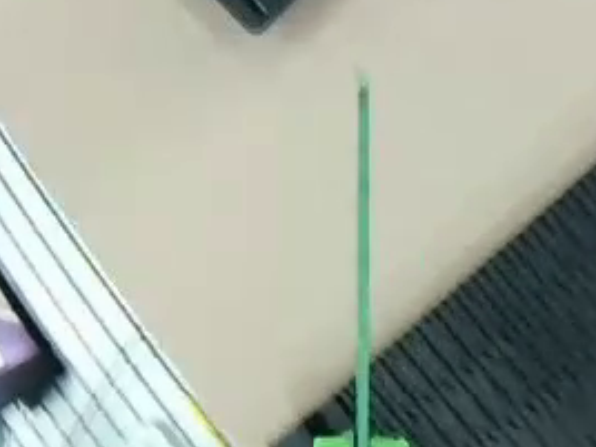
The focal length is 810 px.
Depth to point column 332, row 201, please.
(A) 52.9 cm (B) 34.1 cm
Answer: (A) 52.9 cm
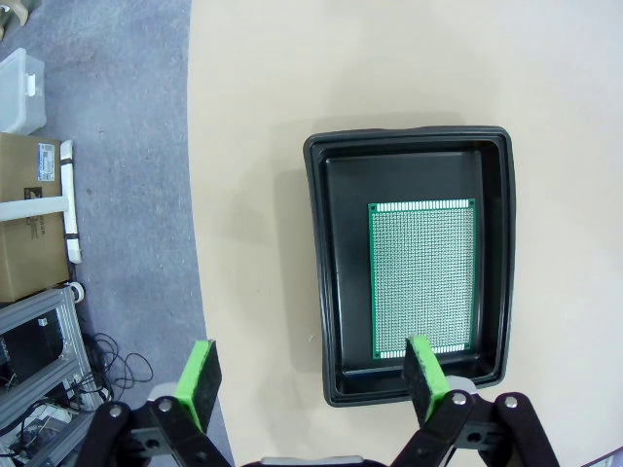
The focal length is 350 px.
Depth to the filled tray near column 326, row 293, please.
(A) 22.4 cm (B) 13.1 cm
Answer: (A) 22.4 cm
